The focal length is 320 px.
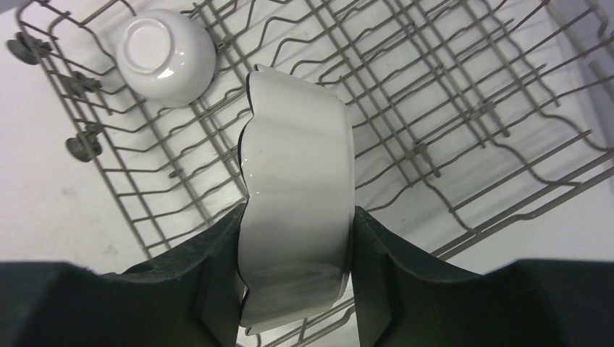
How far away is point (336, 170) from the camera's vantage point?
4.98 inches

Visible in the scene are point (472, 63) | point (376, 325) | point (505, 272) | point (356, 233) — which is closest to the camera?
point (505, 272)

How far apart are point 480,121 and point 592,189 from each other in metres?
0.139

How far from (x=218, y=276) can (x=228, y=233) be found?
0.79 inches

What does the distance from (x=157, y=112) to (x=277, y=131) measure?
0.317 metres

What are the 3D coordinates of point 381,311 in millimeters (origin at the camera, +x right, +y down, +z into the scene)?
(20, 35, 79)

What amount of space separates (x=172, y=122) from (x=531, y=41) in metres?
0.421

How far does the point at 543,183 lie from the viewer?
0.341m

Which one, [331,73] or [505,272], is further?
[331,73]

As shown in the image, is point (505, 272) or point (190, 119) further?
point (190, 119)

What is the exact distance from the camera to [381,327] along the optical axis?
79 mm

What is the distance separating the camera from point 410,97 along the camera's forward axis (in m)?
0.355

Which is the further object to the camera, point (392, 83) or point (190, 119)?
point (190, 119)

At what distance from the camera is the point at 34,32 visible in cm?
41.7

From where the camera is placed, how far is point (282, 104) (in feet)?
0.415

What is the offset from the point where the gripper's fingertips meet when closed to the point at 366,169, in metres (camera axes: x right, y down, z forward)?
(0.074, -0.022, 0.211)

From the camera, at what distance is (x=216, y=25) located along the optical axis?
0.383 meters

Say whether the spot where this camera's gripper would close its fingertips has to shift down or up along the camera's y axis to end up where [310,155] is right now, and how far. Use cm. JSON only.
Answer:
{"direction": "up", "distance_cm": 2.5}

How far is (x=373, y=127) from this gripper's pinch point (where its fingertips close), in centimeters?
23.4

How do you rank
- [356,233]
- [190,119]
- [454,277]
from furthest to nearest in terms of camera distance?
[190,119] > [356,233] > [454,277]

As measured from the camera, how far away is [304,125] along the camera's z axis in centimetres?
12.6

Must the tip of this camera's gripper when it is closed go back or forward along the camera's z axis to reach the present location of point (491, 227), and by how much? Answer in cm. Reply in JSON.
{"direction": "forward", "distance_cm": 13.1}

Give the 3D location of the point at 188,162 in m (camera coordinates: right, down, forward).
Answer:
(-0.143, -0.013, 0.387)

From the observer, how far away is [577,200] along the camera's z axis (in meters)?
0.337

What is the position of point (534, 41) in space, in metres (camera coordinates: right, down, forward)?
(0.250, -0.143, 0.337)

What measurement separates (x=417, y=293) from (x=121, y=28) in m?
0.474

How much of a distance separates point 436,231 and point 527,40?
0.757ft
